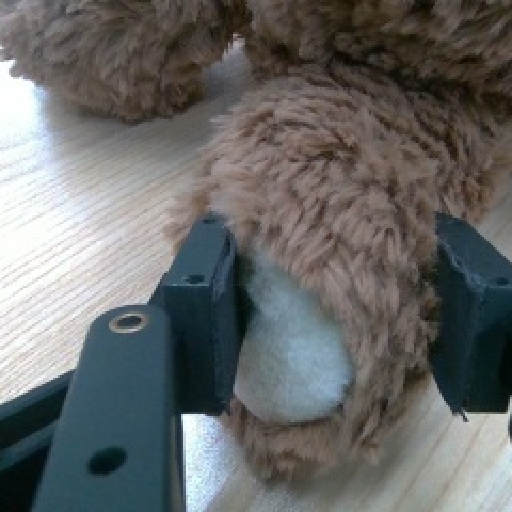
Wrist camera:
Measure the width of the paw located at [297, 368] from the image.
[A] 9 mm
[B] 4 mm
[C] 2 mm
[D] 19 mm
[D] 19 mm
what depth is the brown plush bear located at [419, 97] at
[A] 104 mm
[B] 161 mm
[A] 104 mm
